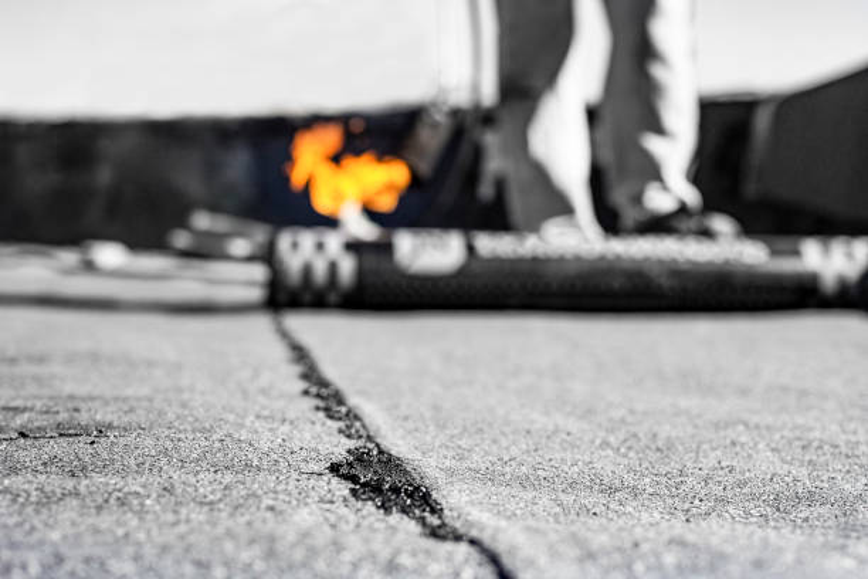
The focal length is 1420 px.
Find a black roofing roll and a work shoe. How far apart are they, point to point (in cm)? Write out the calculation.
Black roofing roll: pixel (563, 271), depth ~ 246.6 cm
Work shoe: pixel (691, 224), depth ~ 265.5 cm
Offset in the image plane ~ 27.2 cm
Depth offset = 265.5 - 246.6 = 18.9 cm
Distance = sqrt(offset in the image plane**2 + depth offset**2) = sqrt(27.2**2 + 18.9**2) = 33.1 cm
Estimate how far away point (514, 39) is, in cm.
278.9
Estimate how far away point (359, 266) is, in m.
2.48
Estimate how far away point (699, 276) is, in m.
2.46
